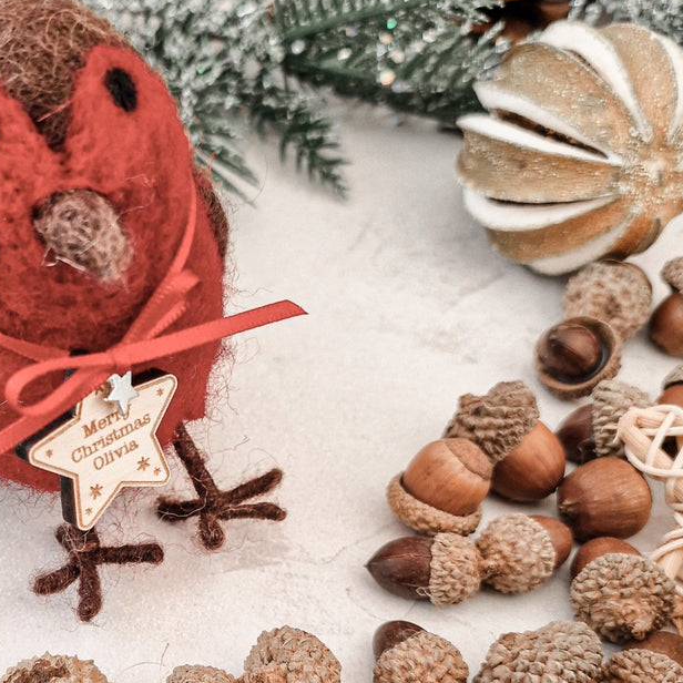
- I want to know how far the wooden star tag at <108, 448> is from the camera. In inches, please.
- 10.3 inches.
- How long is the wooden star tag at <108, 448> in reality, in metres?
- 0.027 metres.
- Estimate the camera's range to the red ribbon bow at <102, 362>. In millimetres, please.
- 250 millimetres.
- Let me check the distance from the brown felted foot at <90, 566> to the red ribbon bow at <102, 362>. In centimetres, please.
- 4.5 centimetres.
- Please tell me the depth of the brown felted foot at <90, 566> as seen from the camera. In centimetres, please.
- 28.3 centimetres.
